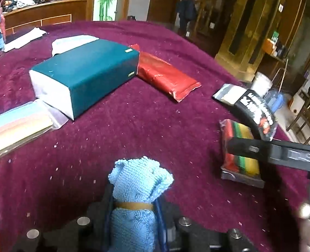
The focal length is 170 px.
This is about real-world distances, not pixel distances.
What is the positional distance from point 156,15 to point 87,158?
193.62 inches

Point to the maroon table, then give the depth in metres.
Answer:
(108, 147), 0.169 metres

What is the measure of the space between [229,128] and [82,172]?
0.187 meters

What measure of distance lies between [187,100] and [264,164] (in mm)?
158

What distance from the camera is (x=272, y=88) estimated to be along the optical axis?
6.553 ft

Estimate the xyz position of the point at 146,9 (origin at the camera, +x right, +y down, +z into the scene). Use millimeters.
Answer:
(-94, -3153, 3754)

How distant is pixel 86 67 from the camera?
0.177m

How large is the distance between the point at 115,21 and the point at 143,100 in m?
0.497

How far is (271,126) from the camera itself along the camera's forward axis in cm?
24.6

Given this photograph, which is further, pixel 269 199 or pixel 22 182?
pixel 269 199

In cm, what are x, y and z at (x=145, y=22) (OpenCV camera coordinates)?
(-2.7, -43.3, 60.8)

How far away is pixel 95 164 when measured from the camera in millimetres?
152

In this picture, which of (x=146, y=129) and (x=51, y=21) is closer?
(x=146, y=129)

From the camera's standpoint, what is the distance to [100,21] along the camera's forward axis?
52.9 cm

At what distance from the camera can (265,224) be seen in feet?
0.467

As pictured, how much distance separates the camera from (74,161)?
148 millimetres

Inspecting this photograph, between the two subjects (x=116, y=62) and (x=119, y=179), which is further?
(x=116, y=62)

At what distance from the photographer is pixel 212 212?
0.472ft

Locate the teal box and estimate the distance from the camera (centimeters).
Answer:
(86,76), 16.7 centimeters
